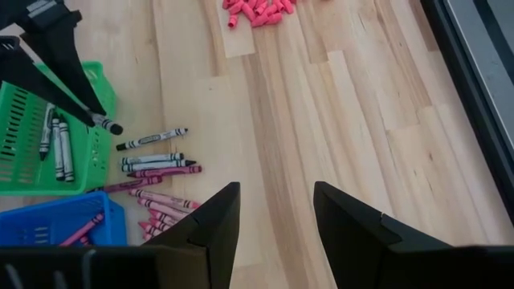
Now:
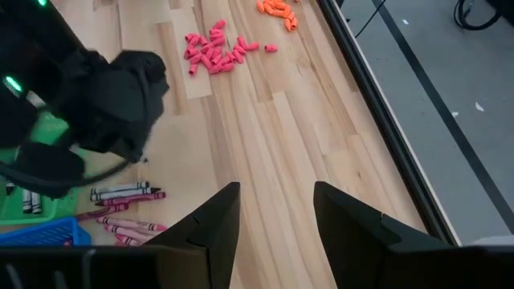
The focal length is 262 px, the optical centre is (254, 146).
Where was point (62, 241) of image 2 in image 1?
[95, 212]
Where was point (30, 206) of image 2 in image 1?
[62, 174]
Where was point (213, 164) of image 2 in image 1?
[255, 135]
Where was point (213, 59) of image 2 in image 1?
[257, 9]
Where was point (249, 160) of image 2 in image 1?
[297, 132]
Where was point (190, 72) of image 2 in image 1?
[230, 25]
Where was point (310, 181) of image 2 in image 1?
[369, 161]
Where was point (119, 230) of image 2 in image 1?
[152, 205]
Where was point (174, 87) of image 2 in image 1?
[211, 43]
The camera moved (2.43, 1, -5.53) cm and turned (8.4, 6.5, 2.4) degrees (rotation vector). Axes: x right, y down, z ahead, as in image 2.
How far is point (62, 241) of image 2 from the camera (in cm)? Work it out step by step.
Match in image 1: (95, 212)
Lens distortion: small
With the camera's turn undone = (95, 212) rotated by (-8.4, -6.5, -2.4) degrees = (45, 271)
Parallax in y = 271 - 241 = 30 px
Pixels from centre = 271 - 146 = 125 px
Depth = (focal length * move down - pixels from centre * move ahead) / parallax = (262 * 1 - 125 * (-5.53)) / 30 = (262 - (-691.25)) / 30 = 953.25 / 30 = 31.8 cm
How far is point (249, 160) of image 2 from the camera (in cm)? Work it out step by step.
Match in image 1: (297, 132)
Lens distortion: small
With the camera's turn undone = (297, 132) rotated by (-8.4, -6.5, -2.4) degrees = (267, 169)
Parallax in x = 267 - 249 = 18 px
Pixels from centre = 267 - 254 = 13 px
Depth = (focal length * move right - pixels from centre * move ahead) / parallax = (262 * 2.43 - 13 * (-5.53)) / 18 = (636.66 - (-71.89)) / 18 = 708.55 / 18 = 39.4 cm
